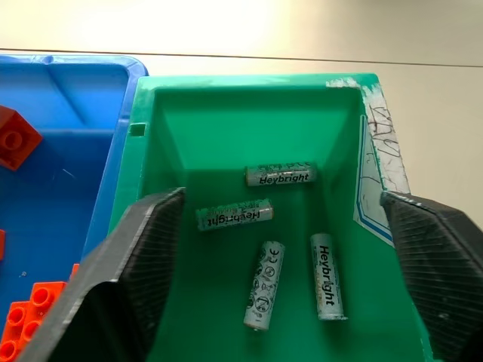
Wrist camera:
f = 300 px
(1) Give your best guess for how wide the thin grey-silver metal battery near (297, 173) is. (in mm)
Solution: 14
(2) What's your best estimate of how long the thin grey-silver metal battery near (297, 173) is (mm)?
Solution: 49
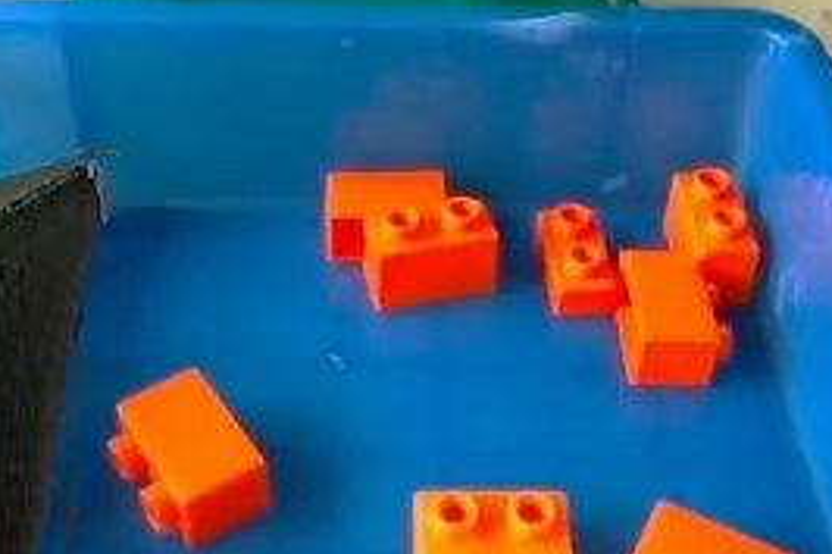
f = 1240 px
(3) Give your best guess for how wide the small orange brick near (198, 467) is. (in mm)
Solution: 23
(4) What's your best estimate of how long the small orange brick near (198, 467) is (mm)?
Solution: 34
